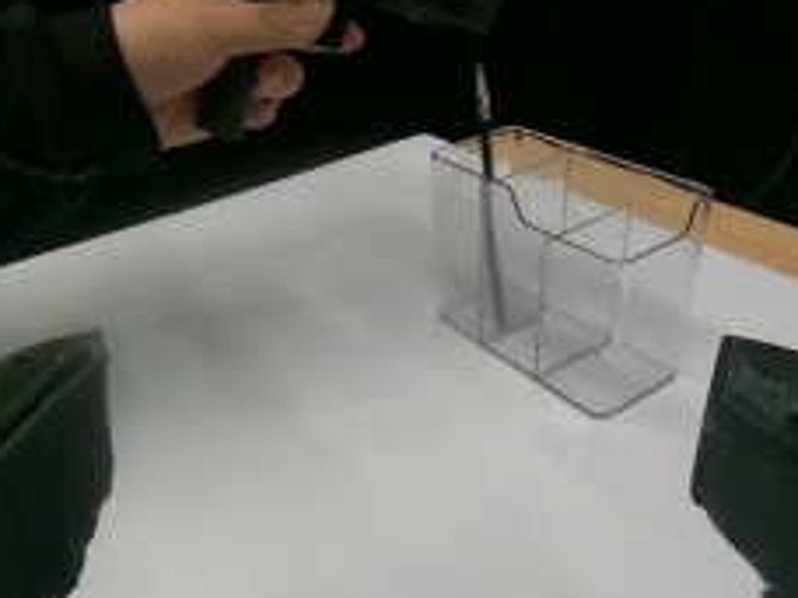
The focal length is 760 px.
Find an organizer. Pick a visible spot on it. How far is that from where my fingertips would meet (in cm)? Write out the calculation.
Where the fingertips would meet: at (387, 386), depth ≈ 11.2 cm
Organizer: at (561, 194), depth ≈ 39.8 cm
Forward = object depth - fingertip depth = 39.8 - 11.2 = 28.6 cm
Right of the fingertips ≈ 11.4 cm
Down from the fingertips ≈ -8.4 cm
Total distance = √(forward² + right² + down²) = √(28.6² + 11.4² + (-8.4)²) = 31.9 cm
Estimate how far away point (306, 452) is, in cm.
36.6
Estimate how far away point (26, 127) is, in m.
0.336
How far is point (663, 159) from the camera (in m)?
1.675
